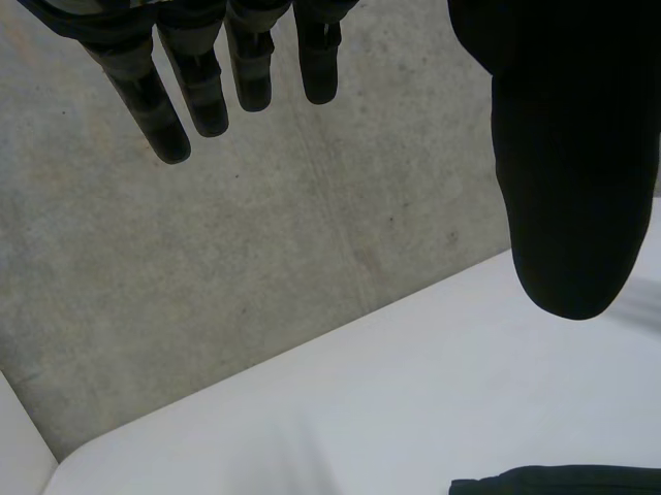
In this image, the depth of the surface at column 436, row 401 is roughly 47.3cm.
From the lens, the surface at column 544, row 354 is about 47.7cm away.
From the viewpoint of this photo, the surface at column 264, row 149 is 67.0cm away.
